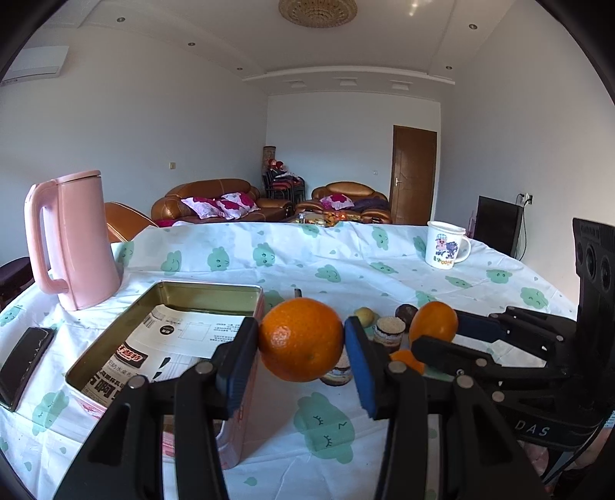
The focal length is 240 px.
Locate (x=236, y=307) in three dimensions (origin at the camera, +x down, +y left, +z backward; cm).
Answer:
(5.7, 8.3, -29.1)

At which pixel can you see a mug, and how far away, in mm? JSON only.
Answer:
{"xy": [446, 243], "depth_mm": 452}

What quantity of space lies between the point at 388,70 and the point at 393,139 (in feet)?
4.60

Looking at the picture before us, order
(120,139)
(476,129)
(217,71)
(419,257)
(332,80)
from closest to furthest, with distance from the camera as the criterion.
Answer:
1. (419,257)
2. (120,139)
3. (476,129)
4. (217,71)
5. (332,80)

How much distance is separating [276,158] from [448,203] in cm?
343.8

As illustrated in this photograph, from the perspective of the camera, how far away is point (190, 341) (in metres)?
0.24

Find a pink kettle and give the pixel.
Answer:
(77, 239)

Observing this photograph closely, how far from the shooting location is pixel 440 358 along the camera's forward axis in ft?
0.37

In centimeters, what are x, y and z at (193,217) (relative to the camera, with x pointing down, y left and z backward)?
(-47.8, 112.9, -227.3)

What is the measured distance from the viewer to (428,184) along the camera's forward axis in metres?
3.83

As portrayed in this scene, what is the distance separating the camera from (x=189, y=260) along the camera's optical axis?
0.42m

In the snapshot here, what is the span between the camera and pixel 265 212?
3.20 m

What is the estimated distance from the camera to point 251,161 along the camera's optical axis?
4.14m

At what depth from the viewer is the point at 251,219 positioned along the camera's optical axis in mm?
2825

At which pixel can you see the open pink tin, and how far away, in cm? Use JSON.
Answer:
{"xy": [115, 346], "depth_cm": 17.7}

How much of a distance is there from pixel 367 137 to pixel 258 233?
434.4 cm

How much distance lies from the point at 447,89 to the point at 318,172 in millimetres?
3050

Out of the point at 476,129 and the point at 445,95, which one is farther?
the point at 445,95

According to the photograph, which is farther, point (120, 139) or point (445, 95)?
point (445, 95)

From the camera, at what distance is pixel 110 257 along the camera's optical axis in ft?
1.03

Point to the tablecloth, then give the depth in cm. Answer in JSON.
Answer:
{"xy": [346, 254], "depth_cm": 50.9}
